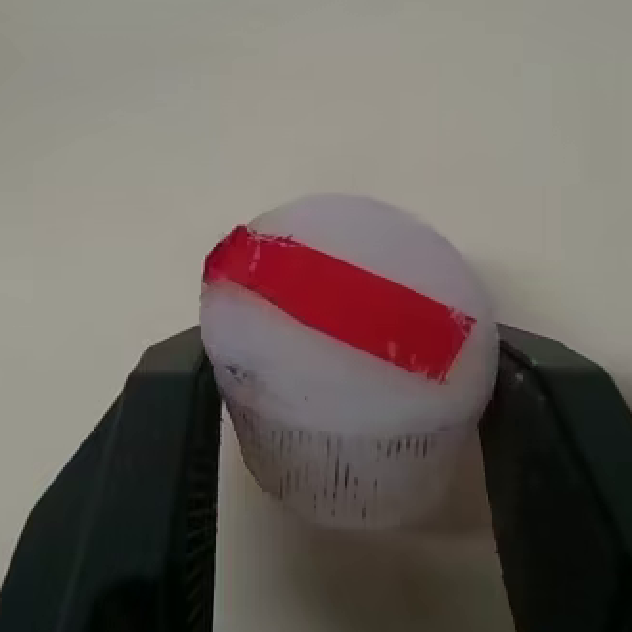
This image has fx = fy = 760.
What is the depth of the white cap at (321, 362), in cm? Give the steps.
Actual span ≈ 3.0 cm
Edges: (211, 362), (496, 362)
Span in the image = 496 − 211 = 285 px
Distance = focal length × actual span ÷ span in the image = 760 × 3.0 ÷ 285 = 8.0 cm
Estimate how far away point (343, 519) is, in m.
0.09
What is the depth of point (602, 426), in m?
0.07
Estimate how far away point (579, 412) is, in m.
0.07
